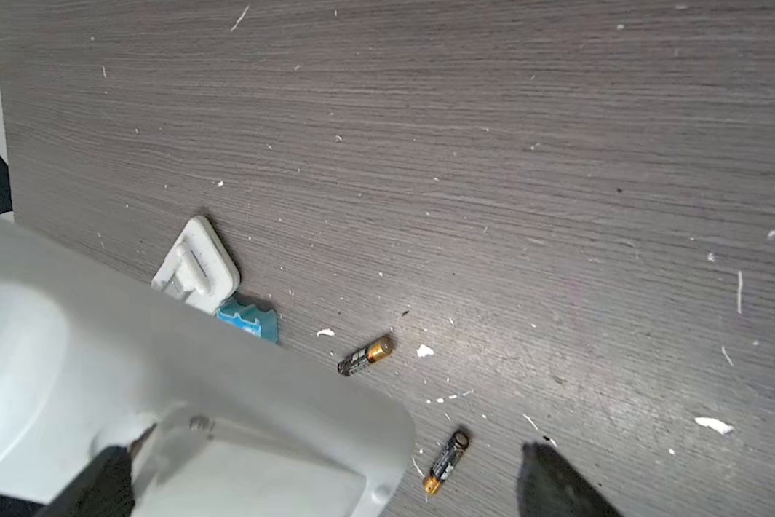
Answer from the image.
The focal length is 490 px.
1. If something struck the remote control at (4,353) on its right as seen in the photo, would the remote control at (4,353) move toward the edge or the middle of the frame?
the edge
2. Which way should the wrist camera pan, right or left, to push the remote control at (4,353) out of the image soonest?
right
